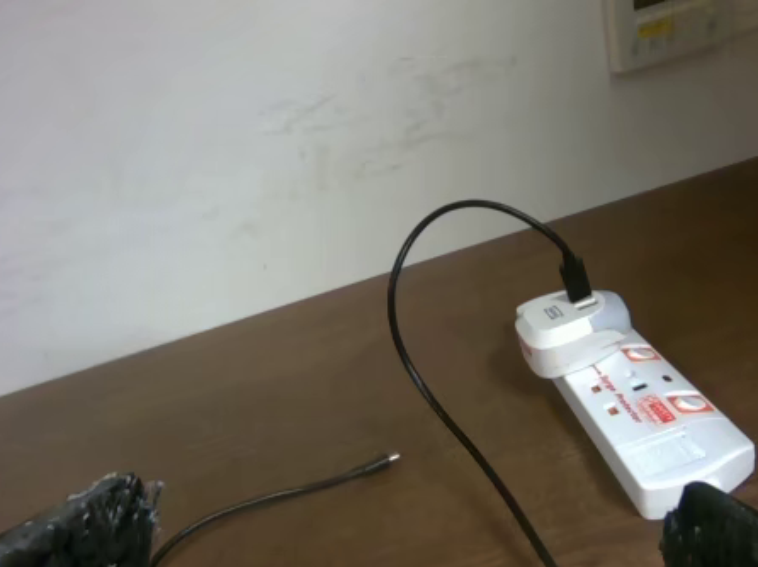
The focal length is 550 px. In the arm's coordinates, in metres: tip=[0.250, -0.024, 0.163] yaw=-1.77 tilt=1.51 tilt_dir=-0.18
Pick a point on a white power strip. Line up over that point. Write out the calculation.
White power strip: pixel (670, 443)
Going straight down, the gripper lands: below the image
Error right in the image ≈ 0.093 m
Error up in the image ≈ 0.151 m
Image right, in the arm's axes = (cos(yaw), sin(yaw)) = (cos(-1.77), sin(-1.77)) = (-0.198, -0.980)
Image up, in the arm's axes = (-sin(yaw), cos(yaw)) = (0.980, -0.198)
Move = error right × image right + error up × image up = 0.093 × (-0.198, -0.980) + 0.151 × (0.980, -0.198) = (0.130, -0.121) m
New position = tip + move = (0.250, -0.024) + (0.130, -0.121) = (0.380, -0.145) m
Distance to move = √(0.130² + (-0.121)²) = 0.178 m
Lined up before the move (within 0.02 m)? 0.178 ≥ 0.02, so no
